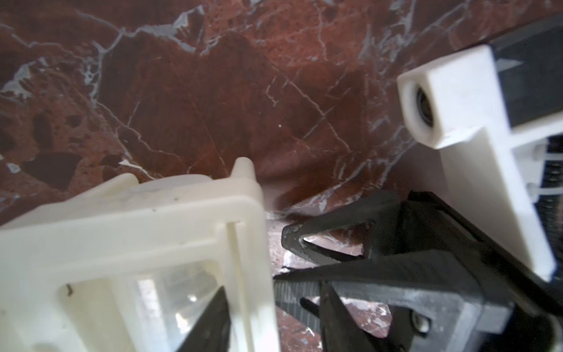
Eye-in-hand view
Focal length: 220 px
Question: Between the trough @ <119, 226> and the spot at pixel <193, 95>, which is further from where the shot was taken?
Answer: The spot at pixel <193, 95> is the more distant one.

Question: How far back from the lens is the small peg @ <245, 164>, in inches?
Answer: The camera is 5.7 in from the small peg @ <245, 164>.

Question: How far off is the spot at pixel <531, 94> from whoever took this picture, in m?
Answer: The spot at pixel <531, 94> sits about 0.076 m away.

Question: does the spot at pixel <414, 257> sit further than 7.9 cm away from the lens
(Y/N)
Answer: Y.

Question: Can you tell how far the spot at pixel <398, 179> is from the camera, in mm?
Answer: I'd estimate 176 mm.

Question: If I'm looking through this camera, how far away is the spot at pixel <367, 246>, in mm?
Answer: 151 mm or so.

